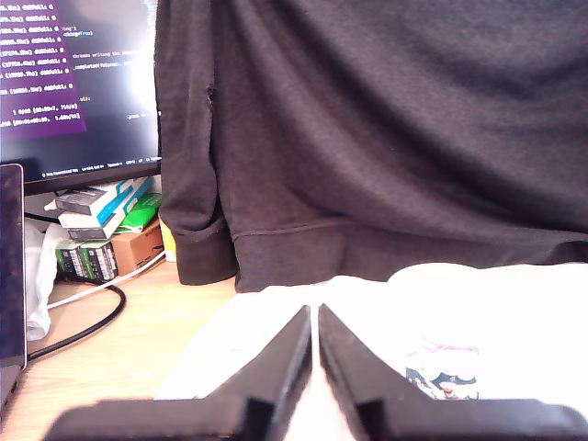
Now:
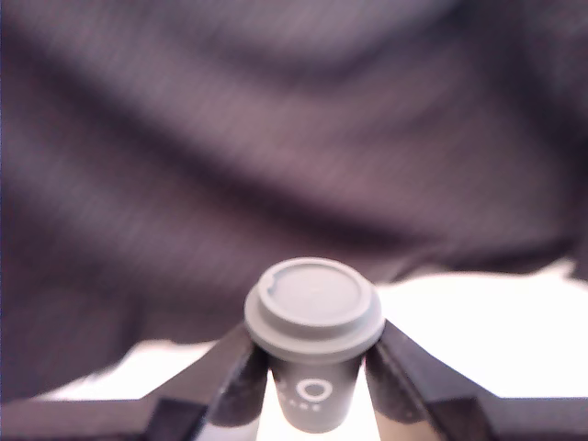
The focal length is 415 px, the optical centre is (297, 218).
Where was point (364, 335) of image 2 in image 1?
moved
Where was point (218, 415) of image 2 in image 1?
on the gripper
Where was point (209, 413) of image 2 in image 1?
on the gripper
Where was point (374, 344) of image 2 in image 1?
on the gripper
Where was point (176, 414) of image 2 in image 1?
on the gripper
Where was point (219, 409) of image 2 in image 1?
on the gripper
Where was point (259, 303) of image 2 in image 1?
moved
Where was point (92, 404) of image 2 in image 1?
on the gripper
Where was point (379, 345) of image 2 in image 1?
on the gripper
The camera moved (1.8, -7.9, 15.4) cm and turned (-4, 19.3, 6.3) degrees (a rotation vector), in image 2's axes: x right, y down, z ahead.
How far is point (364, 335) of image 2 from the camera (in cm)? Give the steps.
Match in image 1: it moved, so can't triangulate
Estimated depth ≈ 9.7 cm
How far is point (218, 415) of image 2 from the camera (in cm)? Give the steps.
Match in image 1: it moves with the camera, so can't triangulate
Estimated depth ≈ 8.2 cm
